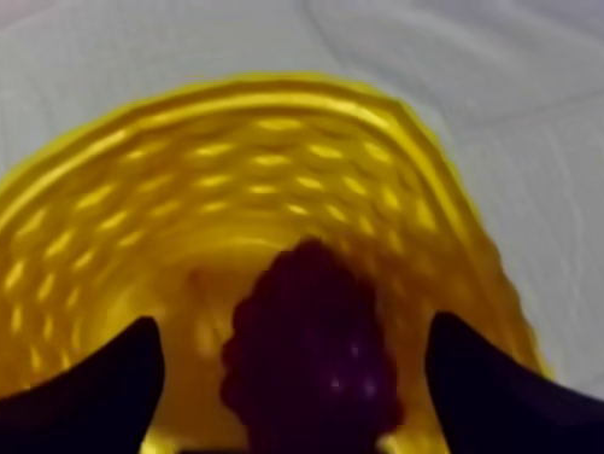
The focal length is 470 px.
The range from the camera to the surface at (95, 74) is 0.277 meters.
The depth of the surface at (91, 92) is 0.272 meters.
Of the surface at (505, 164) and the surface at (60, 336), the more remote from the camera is the surface at (505, 164).
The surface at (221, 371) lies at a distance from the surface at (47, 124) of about 0.189 meters.
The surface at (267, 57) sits 0.290 meters from the camera.
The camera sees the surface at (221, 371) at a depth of 0.211 meters.
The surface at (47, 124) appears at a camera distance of 0.262 meters.
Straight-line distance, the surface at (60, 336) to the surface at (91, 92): 0.167 meters.
